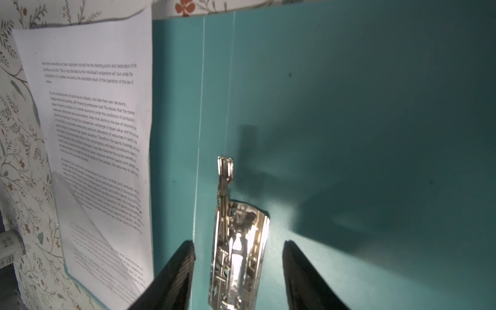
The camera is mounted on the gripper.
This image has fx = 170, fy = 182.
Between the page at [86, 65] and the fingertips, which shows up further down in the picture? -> The fingertips.
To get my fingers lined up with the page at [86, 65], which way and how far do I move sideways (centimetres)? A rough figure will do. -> Left by 14 cm.
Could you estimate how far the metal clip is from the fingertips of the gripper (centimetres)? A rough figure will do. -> 2 cm.
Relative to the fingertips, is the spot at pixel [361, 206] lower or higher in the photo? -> Higher.
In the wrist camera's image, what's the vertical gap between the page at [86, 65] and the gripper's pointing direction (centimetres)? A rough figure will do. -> Up by 8 cm.
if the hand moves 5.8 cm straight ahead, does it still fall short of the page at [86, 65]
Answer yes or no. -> Yes.
